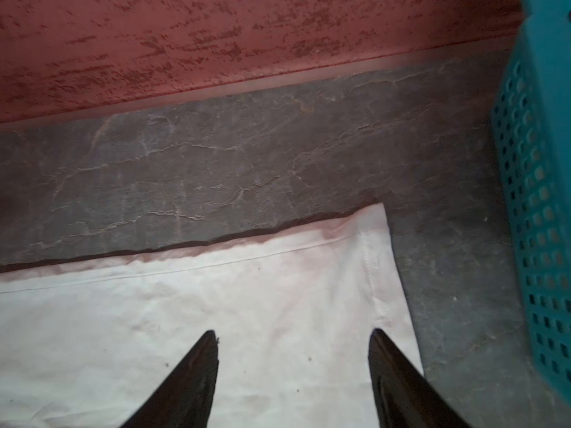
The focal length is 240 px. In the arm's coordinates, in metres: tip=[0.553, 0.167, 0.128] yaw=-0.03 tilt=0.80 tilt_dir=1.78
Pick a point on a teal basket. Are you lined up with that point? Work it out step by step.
Teal basket: pixel (566, 326)
Spot straight below the gripper: (317, 317)
Error right in the image ≈ 0.127 m
Error up in the image ≈ 0.004 m
Image right, in the arm's axes = (cos(yaw), sin(yaw)) = (cos(-0.03), sin(-0.03)) = (1.000, -0.030)
Image up, in the arm's axes = (-sin(yaw), cos(yaw)) = (0.030, 1.000)
Move = error right × image right + error up × image up = 0.127 × (1.000, -0.030) + 0.004 × (0.030, 1.000) = (0.127, 0.000) m
Target = tip + move = (0.553, 0.167) + (0.127, 0.000) = (0.680, 0.167) m
Length of the move = √(0.127² + 0.000²) = 0.127 m
Lined up (within 0.02 m)? 0.127 ≥ 0.02, so no
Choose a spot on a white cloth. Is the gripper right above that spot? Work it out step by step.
White cloth: pixel (81, 333)
Spot straight below the gripper: (317, 317)
Error right in the image ≈ -0.228 m
Error up in the image ≈ -0.017 m
Image right, in the arm's axes = (cos(yaw), sin(yaw)) = (cos(-0.03), sin(-0.03)) = (1.000, -0.030)
Image up, in the arm's axes = (-sin(yaw), cos(yaw)) = (0.030, 1.000)
Move = error right × image right + error up × image up = -0.228 × (1.000, -0.030) + (-0.017) × (0.030, 1.000) = (-0.229, -0.010) m
Target = tip + move = (0.553, 0.167) + (-0.229, -0.010) = (0.324, 0.157) m
Length of the move = √((-0.229)² + (-0.010)²) = 0.229 m
Lined up (within 0.02 m)? 0.229 ≥ 0.02, so no
